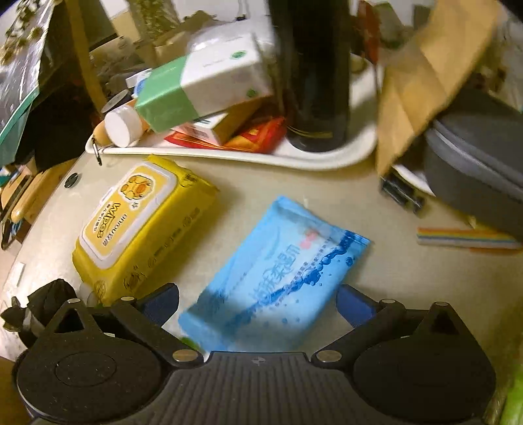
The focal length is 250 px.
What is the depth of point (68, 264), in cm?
21.6
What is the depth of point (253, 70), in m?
0.182
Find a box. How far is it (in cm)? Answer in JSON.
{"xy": [222, 76], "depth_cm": 18.5}
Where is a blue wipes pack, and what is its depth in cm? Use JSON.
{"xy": [262, 303], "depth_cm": 13.7}
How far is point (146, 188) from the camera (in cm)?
18.0
